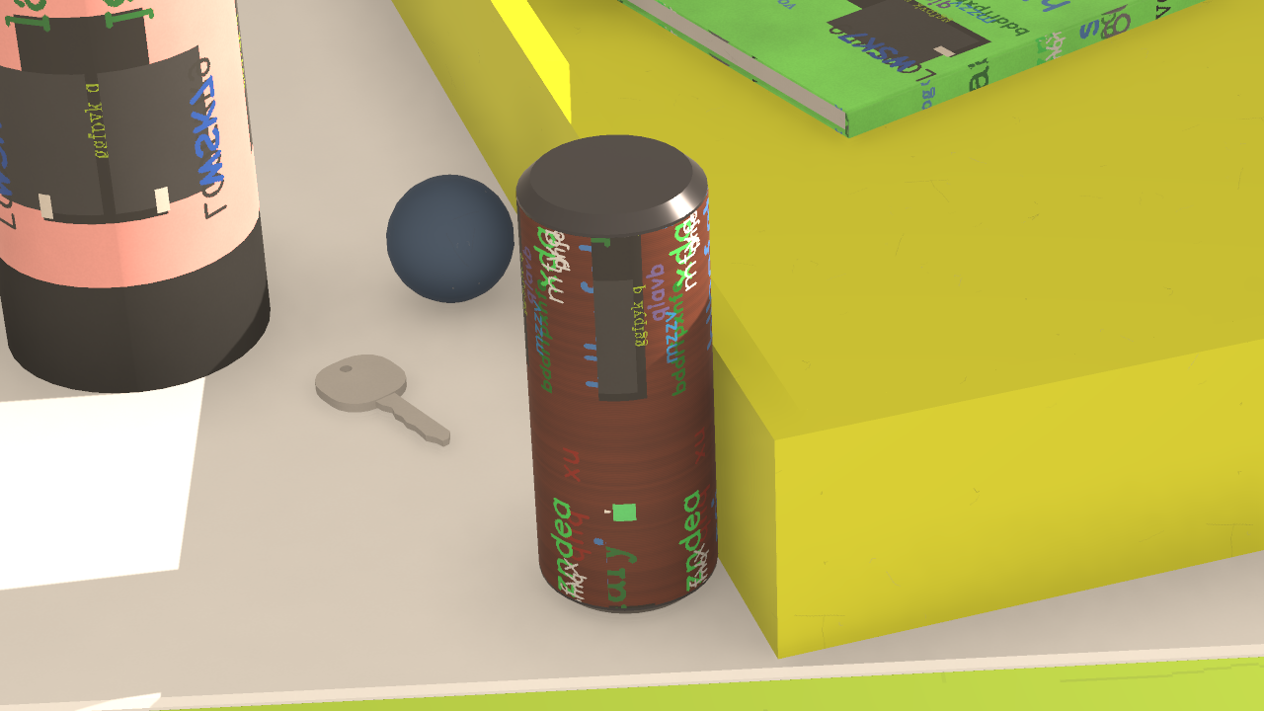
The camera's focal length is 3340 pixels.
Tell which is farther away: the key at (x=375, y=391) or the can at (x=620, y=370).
the key
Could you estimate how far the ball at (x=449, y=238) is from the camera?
109.4 cm
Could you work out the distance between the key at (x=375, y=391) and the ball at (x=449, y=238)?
5.9 cm
